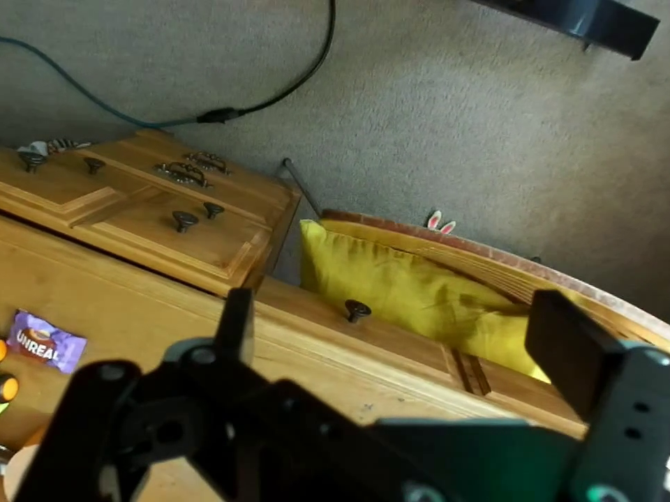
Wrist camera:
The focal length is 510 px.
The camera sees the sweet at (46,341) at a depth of 20 inches.
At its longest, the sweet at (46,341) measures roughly 3 inches.
